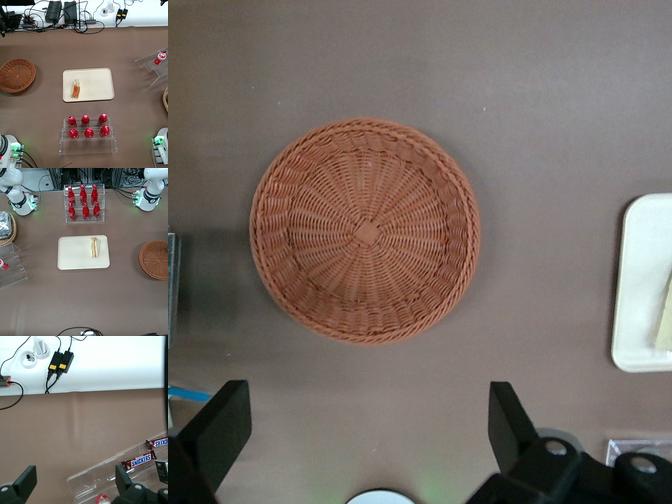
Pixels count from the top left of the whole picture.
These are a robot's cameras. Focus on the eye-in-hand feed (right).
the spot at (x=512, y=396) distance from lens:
5.3 inches
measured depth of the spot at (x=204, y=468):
4.4 inches
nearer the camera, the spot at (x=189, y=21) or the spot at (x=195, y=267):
the spot at (x=189, y=21)
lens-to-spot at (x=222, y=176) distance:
21.4 inches
